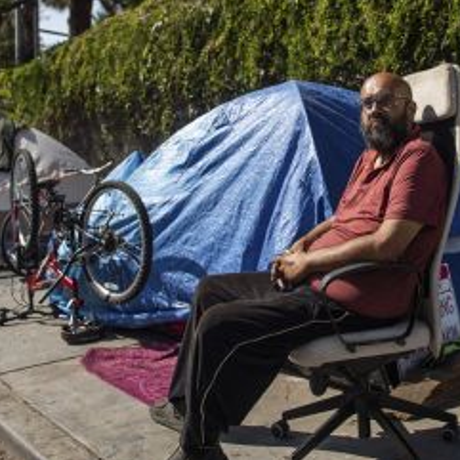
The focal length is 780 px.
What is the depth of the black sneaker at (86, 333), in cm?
579.3
